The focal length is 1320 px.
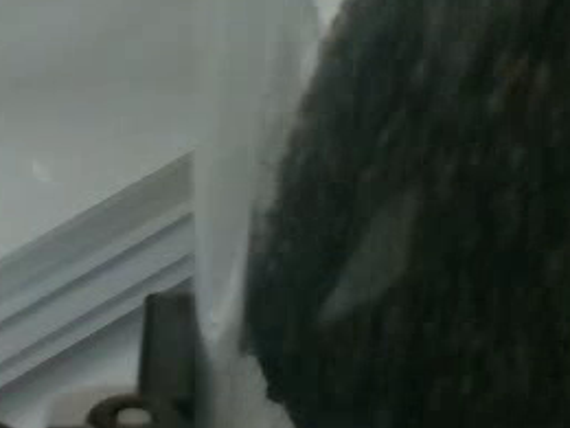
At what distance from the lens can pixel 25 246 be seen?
95.8 cm

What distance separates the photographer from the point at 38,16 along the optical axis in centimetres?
143.1

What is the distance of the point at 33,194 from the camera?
3.794 ft

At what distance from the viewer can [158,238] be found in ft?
3.08

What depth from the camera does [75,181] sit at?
1150mm

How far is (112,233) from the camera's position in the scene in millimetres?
943

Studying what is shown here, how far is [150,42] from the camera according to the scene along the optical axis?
4.268 feet

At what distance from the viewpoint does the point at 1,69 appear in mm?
1359

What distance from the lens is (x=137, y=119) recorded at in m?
1.20
